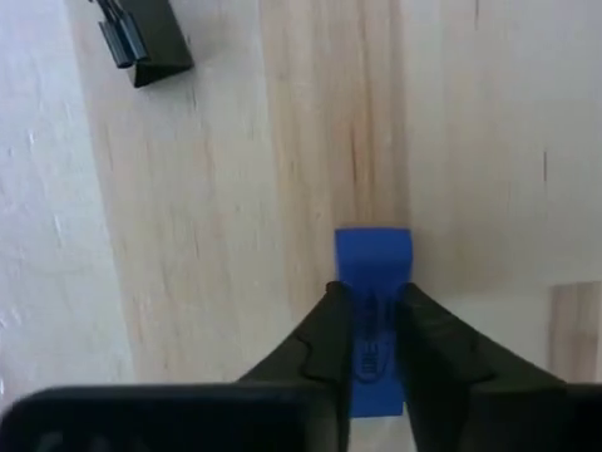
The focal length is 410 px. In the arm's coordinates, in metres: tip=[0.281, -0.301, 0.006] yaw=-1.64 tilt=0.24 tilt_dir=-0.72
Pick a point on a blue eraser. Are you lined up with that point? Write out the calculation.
Blue eraser: at (373, 271)
Where the gripper would land: (374, 301)
Gap right in the picture ≈ -0.004 m
Gap up in the picture ≈ 0.012 m
Picture right, in the arm's axes = (cos(yaw), sin(yaw)) = (cos(-1.64), sin(-1.64)) = (-0.069, -0.998)
Picture up, in the arm's axes = (-sin(yaw), cos(yaw)) = (0.998, -0.069)
Move = gap right · picture right + gap up · picture up = -0.004 · (-0.069, -0.998) + 0.012 · (0.998, -0.069) = (0.012, 0.003) m
Goal = tip + move = (0.281, -0.301) + (0.012, 0.003) = (0.293, -0.298) m
Length of the move = √(0.012² + 0.003²) = 0.012 m
Lined up (within 0.02 m)? 0.012 < 0.02, so yes
